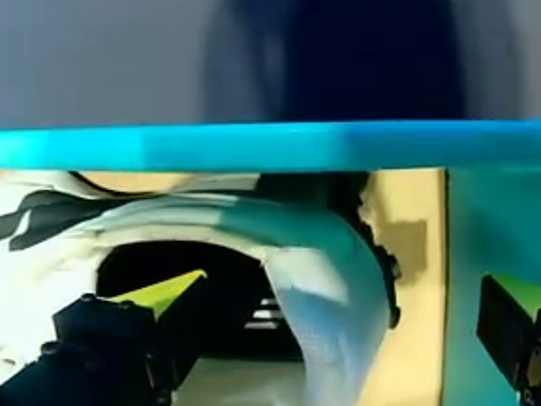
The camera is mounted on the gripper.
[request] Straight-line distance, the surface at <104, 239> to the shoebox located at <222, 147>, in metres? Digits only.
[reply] 0.072
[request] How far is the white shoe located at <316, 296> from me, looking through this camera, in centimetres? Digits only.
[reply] 9.6
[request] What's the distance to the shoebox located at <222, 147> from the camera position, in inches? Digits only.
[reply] 2.8
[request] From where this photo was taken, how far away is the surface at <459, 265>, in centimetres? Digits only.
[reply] 18.4
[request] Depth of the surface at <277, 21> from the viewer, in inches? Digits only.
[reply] 7.9
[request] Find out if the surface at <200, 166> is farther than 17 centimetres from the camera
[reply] no
